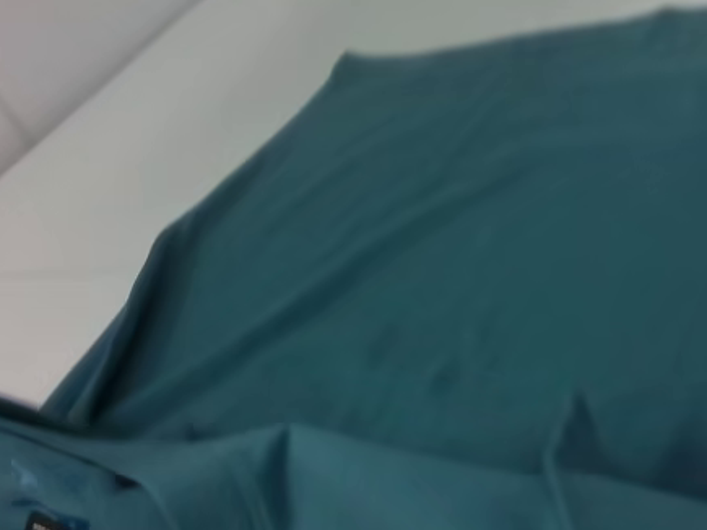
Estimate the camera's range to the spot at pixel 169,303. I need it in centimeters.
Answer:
58.1 centimetres.
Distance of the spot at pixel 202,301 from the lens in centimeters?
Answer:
56.4 centimetres.
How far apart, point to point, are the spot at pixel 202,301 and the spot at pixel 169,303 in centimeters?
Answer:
2.7 centimetres.
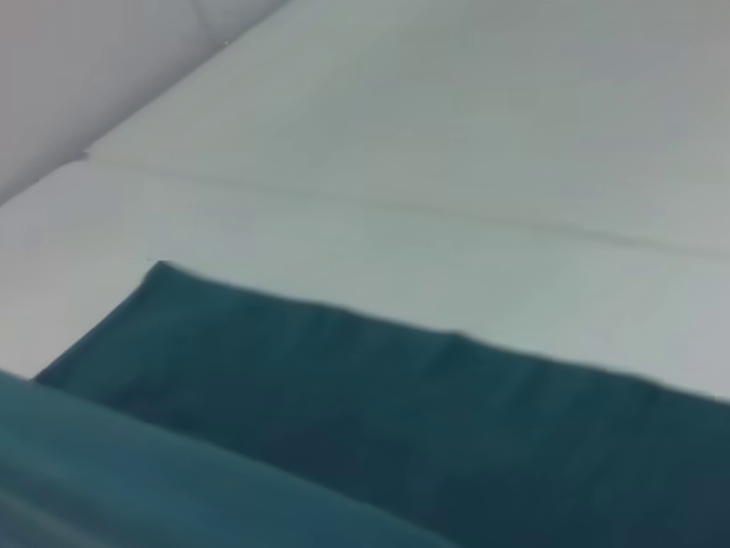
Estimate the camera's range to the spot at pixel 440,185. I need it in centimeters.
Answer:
69.6 centimetres.
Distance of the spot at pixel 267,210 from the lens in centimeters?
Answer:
75.5 centimetres.
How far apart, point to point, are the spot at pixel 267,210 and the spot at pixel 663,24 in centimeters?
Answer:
33.0 centimetres.
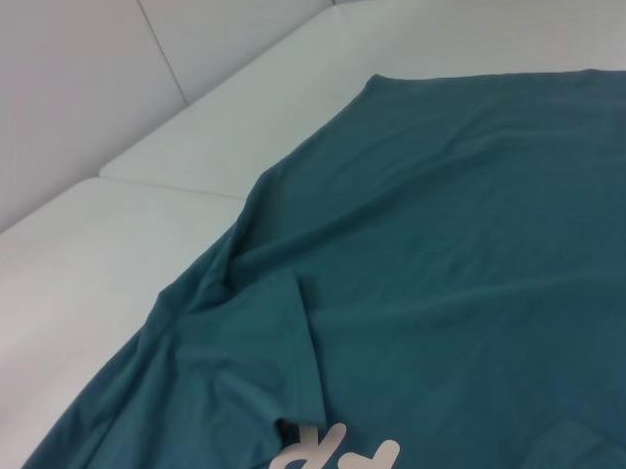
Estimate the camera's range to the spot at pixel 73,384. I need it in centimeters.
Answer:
48.7 centimetres.
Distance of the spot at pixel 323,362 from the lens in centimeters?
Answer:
41.1 centimetres.
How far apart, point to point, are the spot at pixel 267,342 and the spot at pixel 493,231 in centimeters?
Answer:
19.0 centimetres.
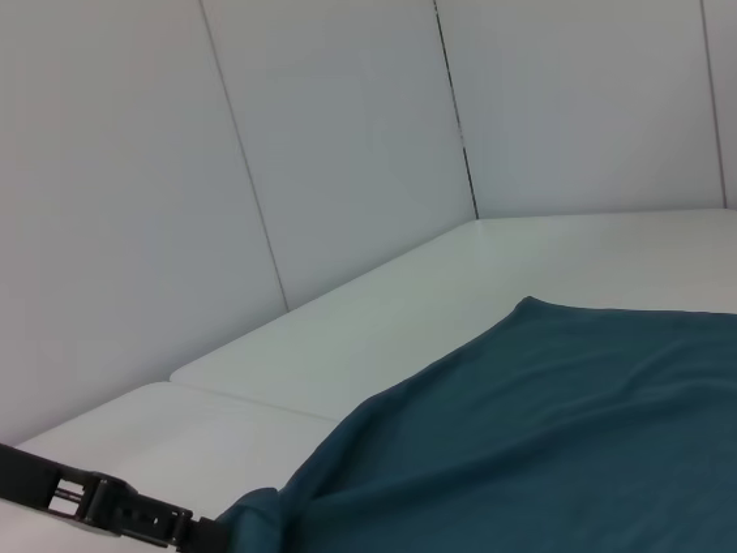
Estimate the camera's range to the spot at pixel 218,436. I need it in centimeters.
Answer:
69.8 centimetres.
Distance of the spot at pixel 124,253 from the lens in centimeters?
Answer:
88.7 centimetres.
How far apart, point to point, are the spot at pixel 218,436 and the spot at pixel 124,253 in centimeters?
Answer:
28.9 centimetres.
